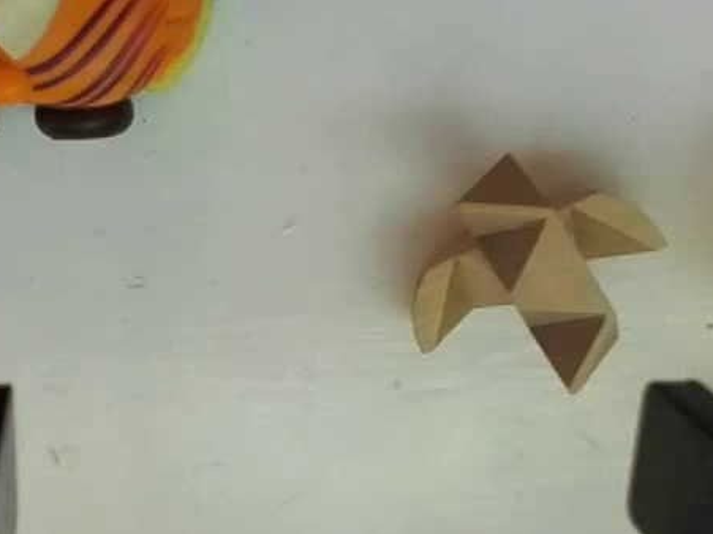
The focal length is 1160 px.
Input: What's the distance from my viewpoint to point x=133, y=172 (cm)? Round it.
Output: 37cm
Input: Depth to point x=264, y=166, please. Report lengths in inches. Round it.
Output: 14in
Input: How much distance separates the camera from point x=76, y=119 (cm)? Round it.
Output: 35cm
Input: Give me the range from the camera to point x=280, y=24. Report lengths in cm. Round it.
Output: 36cm
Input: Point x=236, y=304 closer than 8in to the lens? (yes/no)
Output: no
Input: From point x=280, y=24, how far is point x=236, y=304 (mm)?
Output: 90mm
